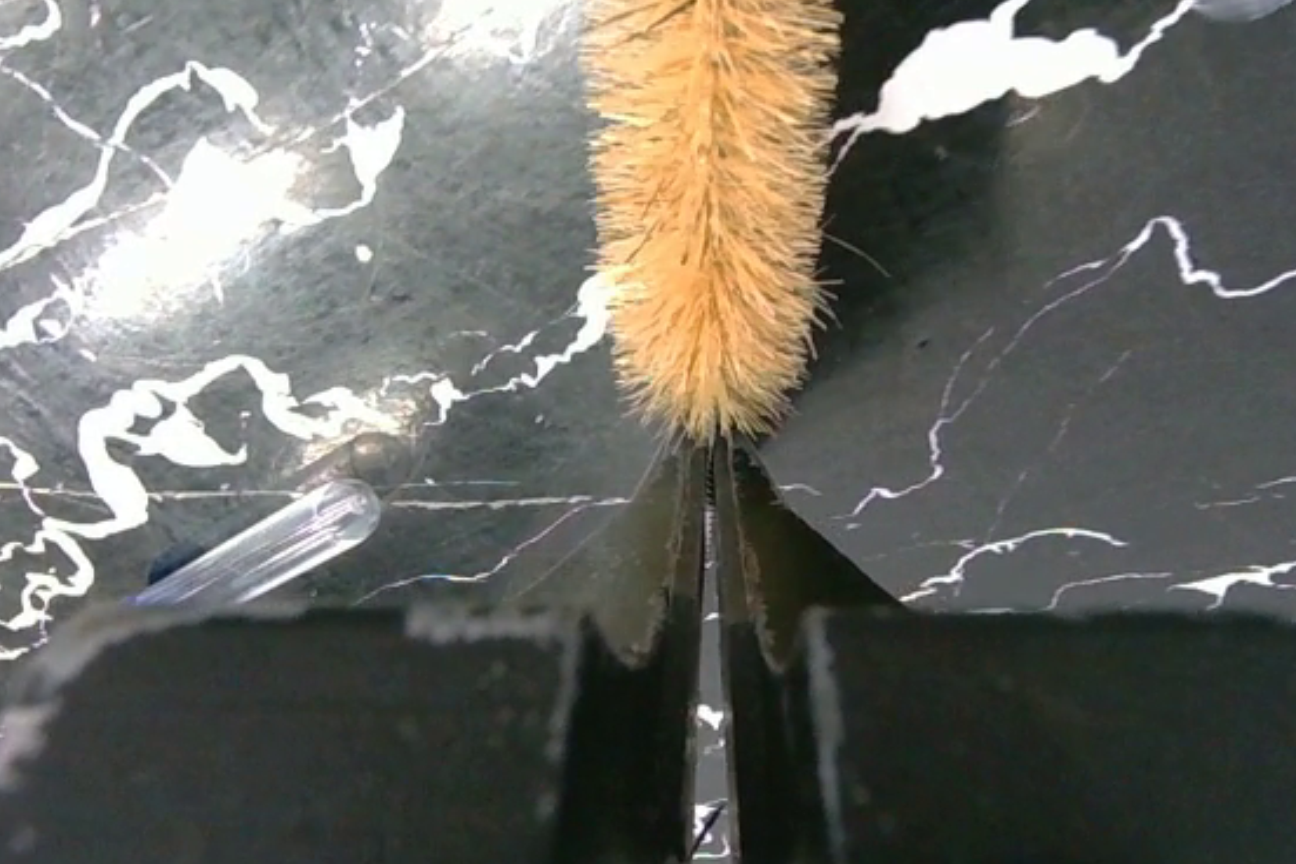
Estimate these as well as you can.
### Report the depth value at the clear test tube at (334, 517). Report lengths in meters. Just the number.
0.167

